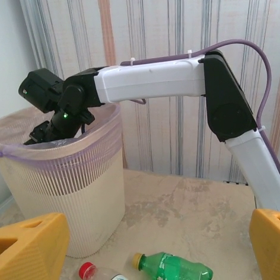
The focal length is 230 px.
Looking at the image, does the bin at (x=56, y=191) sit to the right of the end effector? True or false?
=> false
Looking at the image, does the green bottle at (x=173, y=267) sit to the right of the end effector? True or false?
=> true
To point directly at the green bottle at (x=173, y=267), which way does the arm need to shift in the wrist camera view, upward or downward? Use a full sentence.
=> For pointing at the green bottle at (x=173, y=267), the required shift in the wrist image is down.
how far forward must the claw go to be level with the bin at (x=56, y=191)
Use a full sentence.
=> The approach depth from the fingertips to the bin at (x=56, y=191) is about 0.264 m.
